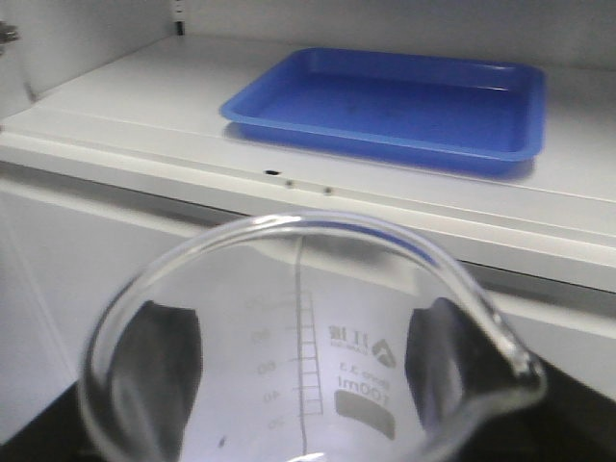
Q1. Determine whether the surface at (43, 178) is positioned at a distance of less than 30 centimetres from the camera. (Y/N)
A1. N

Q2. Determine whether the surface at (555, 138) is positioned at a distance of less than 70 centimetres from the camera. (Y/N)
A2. Y

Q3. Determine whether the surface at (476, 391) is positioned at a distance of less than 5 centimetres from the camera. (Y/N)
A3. N

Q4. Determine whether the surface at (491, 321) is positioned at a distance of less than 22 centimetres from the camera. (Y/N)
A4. Y

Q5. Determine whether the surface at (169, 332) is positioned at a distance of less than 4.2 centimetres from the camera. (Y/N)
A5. N

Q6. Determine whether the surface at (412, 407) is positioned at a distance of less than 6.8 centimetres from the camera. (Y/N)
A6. N

